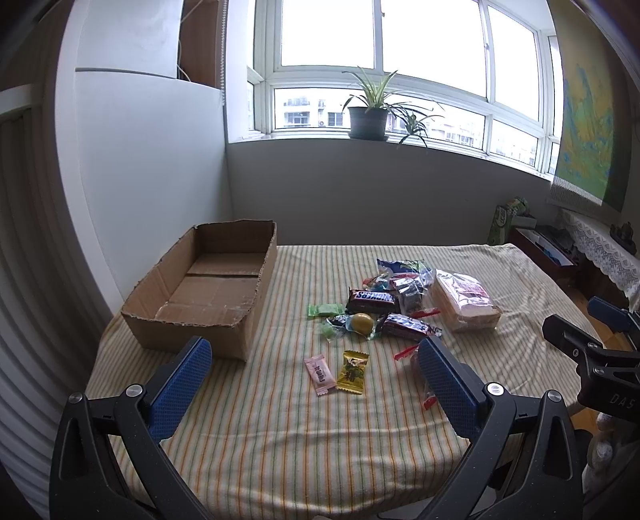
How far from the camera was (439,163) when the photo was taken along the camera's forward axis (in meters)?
0.772

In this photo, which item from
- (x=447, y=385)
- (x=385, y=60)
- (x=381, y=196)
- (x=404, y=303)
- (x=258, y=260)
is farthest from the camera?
(x=385, y=60)

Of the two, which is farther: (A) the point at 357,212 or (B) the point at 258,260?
(A) the point at 357,212

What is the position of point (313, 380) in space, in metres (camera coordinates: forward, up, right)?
(0.232, -0.117, -0.003)

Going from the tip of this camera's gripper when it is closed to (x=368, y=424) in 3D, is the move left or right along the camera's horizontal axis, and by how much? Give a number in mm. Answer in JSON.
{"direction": "right", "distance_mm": 48}

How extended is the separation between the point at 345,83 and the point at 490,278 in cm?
139.2

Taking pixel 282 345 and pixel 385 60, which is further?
pixel 385 60

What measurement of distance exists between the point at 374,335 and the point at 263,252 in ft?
0.844

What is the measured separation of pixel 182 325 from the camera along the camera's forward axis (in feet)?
0.689

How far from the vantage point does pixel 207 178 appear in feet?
2.056

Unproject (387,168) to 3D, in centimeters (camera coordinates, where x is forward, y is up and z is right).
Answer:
(79.1, 34.1, 25.2)

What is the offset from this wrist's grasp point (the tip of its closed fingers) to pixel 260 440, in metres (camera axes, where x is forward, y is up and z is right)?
(0.042, -0.118, -0.048)

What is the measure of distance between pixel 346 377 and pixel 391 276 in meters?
0.192

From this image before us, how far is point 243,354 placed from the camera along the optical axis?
23.7 centimetres

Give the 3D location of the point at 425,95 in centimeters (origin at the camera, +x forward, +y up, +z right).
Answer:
(120.3, 111.2, 71.9)

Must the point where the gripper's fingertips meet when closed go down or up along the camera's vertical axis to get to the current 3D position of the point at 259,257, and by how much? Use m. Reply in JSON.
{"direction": "up", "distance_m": 0.050}

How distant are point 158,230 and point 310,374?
397 millimetres

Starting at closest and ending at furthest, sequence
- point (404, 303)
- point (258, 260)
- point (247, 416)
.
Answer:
1. point (247, 416)
2. point (404, 303)
3. point (258, 260)

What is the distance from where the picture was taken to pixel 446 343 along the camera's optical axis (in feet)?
0.871

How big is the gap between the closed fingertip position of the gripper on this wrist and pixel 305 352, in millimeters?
148

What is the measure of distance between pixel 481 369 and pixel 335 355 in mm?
180

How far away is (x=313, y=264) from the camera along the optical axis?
42.3cm

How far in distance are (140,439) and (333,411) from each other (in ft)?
0.646

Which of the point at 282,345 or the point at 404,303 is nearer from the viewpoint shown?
the point at 282,345

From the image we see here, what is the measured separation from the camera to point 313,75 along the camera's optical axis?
115.0 centimetres

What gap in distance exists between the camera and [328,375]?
9.27 inches

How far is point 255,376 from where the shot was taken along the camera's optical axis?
23.5cm
